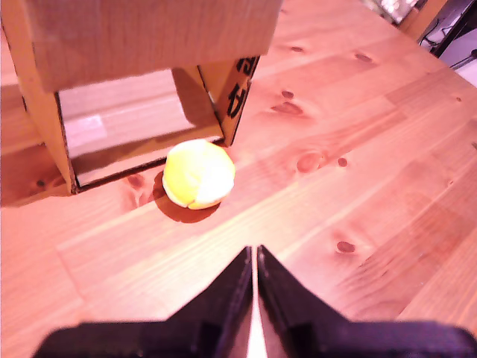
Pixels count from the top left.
Does the yellow blob come in narrower than 8 centimeters?
Answer:
yes
what move in the camera's directions, left/right, up/down and forward/back, gets the cardboard dice tower at (169, 63) to where the yellow blob at (199, 171) is? Give it in cm. Count left and down and forward as positive.
Answer:
[-1, +7, +4]
